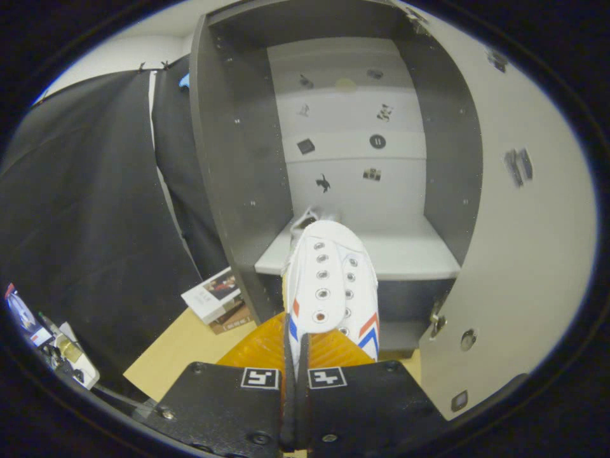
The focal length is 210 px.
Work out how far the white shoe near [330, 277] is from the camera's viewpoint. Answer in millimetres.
I'd estimate 142 millimetres.
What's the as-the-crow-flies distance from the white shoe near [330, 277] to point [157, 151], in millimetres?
roughly 1057 millimetres
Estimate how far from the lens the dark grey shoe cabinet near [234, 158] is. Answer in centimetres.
Somewhere near 28.3 centimetres.
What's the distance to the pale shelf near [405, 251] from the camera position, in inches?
Estimated at 13.0 inches.
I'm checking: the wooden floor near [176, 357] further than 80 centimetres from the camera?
No
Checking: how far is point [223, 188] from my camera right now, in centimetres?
About 26.2 centimetres from the camera.
